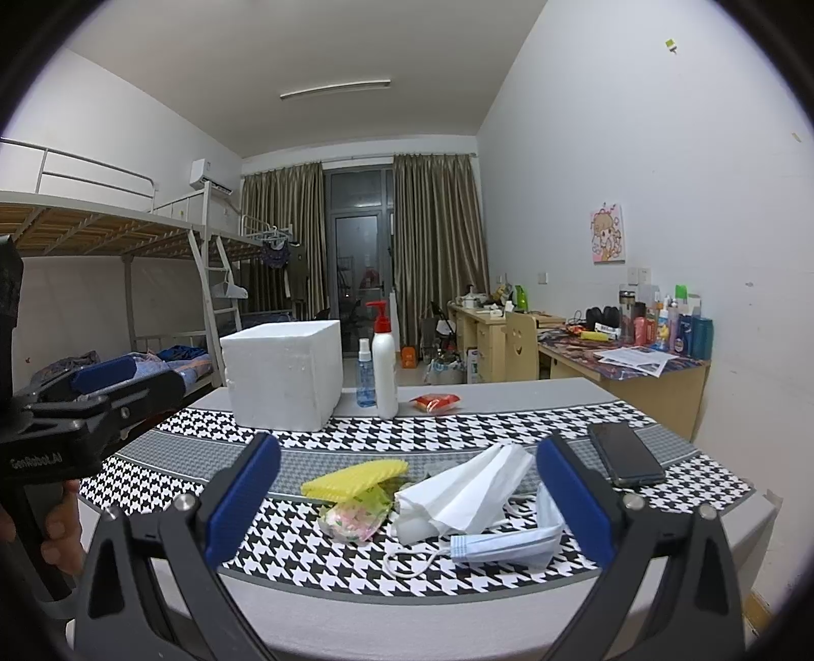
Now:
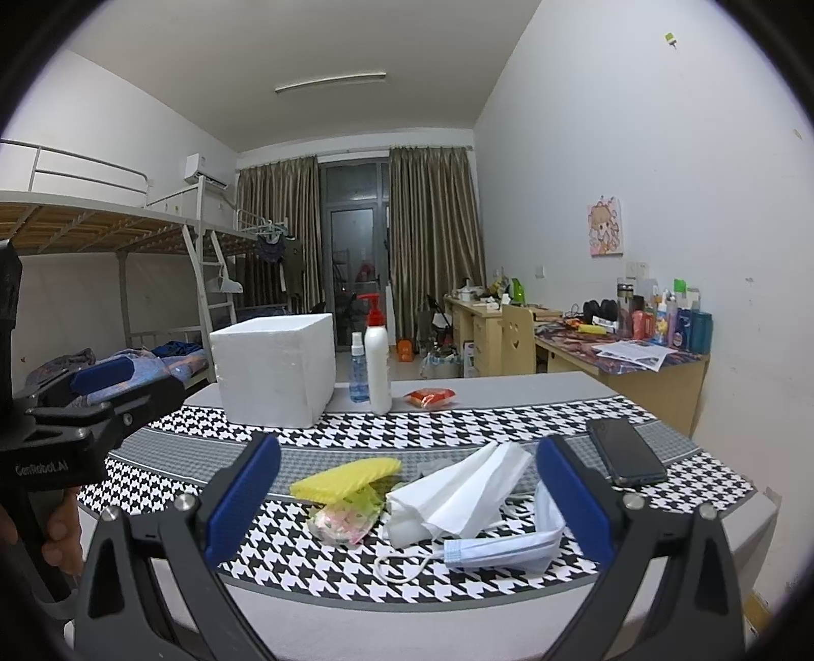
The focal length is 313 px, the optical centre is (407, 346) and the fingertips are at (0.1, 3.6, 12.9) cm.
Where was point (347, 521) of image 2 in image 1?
[357, 519]
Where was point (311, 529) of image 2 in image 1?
[321, 527]
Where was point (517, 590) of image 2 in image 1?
[520, 584]
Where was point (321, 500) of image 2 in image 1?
[332, 499]
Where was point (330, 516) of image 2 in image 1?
[340, 515]
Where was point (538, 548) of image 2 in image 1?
[539, 543]
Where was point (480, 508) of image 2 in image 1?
[484, 507]
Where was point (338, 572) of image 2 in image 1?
[348, 568]
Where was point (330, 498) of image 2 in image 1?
[341, 496]
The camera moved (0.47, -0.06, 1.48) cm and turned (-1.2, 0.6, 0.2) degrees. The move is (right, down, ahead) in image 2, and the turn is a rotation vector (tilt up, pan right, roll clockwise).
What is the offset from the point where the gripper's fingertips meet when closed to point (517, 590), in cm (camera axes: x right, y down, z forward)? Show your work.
Same point in image 1: (520, 584)
Lens distortion: too large to triangulate
Depth ≈ 17.1 cm
Right of the camera ≈ 8.3 cm
Down from the camera ≈ 18.4 cm
Offset = (right, down, depth) - fingertips = (8.3, 18.4, 17.1) - (0.1, 3.6, 12.9) = (8.2, 14.8, 4.2) cm
If I closed now, would that point be between the fingertips? no
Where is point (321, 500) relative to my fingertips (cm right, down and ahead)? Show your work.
Same point in image 1: (332, 499)
Lens distortion: too large to triangulate
Depth ≈ 24.6 cm
Right of the camera ≈ -7.7 cm
Down from the camera ≈ 13.7 cm
Offset = (right, down, depth) - fingertips = (-7.7, 13.7, 24.6) - (0.1, 3.6, 12.9) = (-7.8, 10.1, 11.7) cm
If I closed now, would that point be between the fingertips? no
